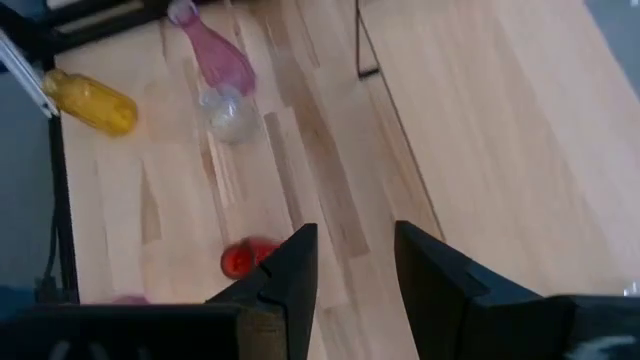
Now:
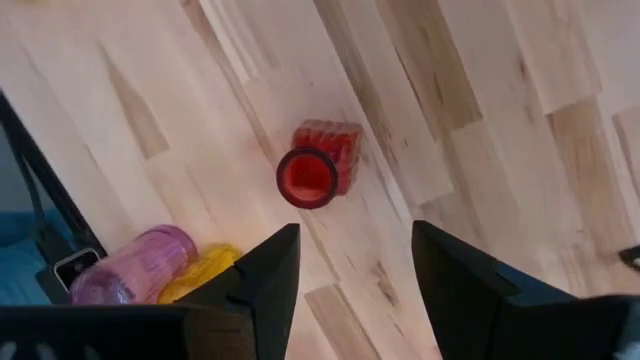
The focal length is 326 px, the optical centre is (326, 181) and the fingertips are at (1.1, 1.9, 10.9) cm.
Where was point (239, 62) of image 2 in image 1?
[225, 194]
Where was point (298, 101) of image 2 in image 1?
[255, 221]
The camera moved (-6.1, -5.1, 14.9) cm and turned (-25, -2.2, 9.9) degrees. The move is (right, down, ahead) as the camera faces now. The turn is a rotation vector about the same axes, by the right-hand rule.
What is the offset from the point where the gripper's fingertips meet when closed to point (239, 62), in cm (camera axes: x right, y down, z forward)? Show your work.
Same point in image 1: (225, 194)
Lens distortion: small
Corrected for the turn = (225, 194) rotated by (25, 2.2, -9.9) degrees = (223, 64)
Disparity in x = 223 - 239 = -16 px
Pixels from centre = 223 - 326 = -103 px
Depth = (focal length · move right - pixels from centre · move ahead) / disparity = (326 · (-6.1) - (-103) · 14.9) / (-16) = (-1988.6 - (-1534.7)) / (-16) = -453.9 / (-16) = 28.4 cm
Right of the camera = (x - centre x) · depth / focal length = (239 - 326) · 28.4 / 326 = -7.6 cm
Down from the camera = (y - centre y) · depth / focal length = (62 - 181) · 28.4 / 326 = -10.4 cm
From the fingertips = (right, down, depth) - fingertips = (-7.6, -10.4, 28.4) - (1.1, 1.9, 10.9) = (-8.7, -12.3, 17.5) cm
Between the fingers? no
